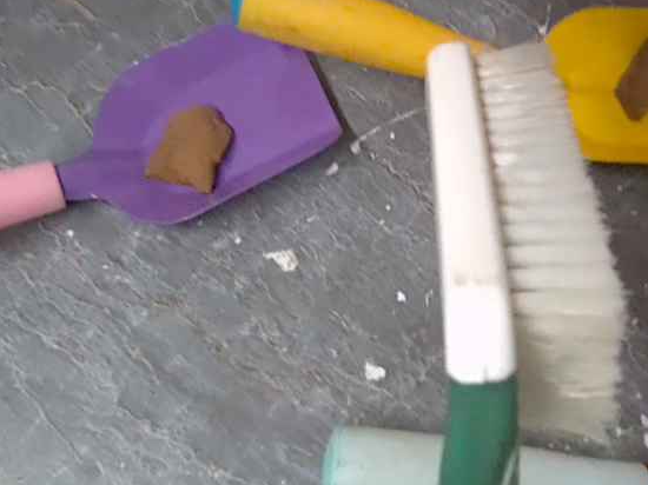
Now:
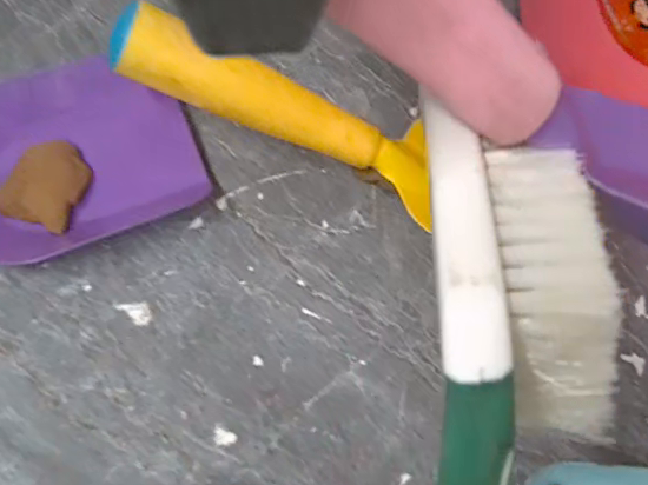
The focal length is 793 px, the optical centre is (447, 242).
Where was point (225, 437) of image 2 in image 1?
[375, 372]
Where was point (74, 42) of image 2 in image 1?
[209, 13]
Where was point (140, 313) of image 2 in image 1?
[287, 260]
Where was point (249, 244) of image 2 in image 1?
[384, 183]
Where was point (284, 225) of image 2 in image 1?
[418, 161]
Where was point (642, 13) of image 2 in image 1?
out of view
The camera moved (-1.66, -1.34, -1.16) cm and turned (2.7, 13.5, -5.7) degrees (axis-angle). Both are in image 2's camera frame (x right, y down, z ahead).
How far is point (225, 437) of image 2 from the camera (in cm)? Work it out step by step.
Match in image 1: (375, 372)
Lens distortion: small, but non-square pixels can throw off triangulation
Estimated depth ≈ 27.1 cm
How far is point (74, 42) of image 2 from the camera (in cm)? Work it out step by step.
Match in image 1: (209, 13)
Lens distortion: small, but non-square pixels can throw off triangulation
Estimated depth ≈ 31.2 cm
